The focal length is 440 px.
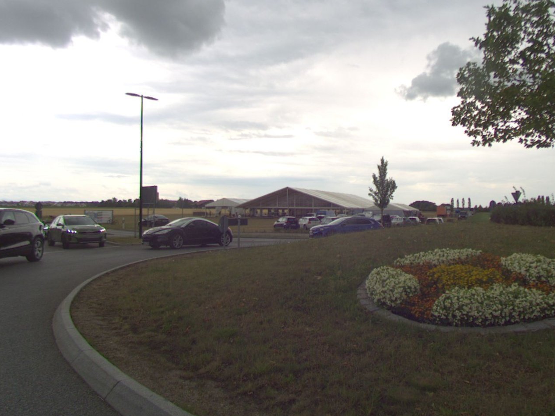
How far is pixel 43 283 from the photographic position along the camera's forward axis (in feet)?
32.0

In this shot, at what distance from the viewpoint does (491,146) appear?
11853 mm

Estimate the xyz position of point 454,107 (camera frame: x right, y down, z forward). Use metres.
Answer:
(4.74, -2.61, 11.39)

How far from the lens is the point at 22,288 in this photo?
9.15 metres

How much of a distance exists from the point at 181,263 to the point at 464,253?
26.0 ft

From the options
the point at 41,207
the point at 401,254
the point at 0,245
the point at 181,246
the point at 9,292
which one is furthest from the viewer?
the point at 41,207

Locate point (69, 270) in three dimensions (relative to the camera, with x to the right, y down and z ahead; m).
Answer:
(-5.69, 1.65, 12.44)

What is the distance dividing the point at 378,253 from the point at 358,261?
685mm

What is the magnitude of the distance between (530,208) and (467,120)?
2.76m

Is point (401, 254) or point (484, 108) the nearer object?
point (401, 254)

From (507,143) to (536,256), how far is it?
6.89m

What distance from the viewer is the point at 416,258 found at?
7049 millimetres

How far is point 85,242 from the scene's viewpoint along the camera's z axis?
67.5ft

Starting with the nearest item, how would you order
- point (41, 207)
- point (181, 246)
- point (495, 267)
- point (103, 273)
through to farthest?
1. point (495, 267)
2. point (103, 273)
3. point (181, 246)
4. point (41, 207)

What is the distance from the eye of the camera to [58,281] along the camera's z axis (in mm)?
10064

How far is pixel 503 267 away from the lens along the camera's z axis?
18.1ft

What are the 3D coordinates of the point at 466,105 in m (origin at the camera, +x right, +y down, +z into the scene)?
(5.09, -2.68, 11.40)

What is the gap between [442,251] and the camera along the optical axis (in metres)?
7.23

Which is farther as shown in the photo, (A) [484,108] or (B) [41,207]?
(B) [41,207]

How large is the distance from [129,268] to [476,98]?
10110 millimetres

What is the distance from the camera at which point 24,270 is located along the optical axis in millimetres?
12866

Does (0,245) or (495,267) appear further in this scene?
(0,245)

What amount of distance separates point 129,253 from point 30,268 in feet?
17.5
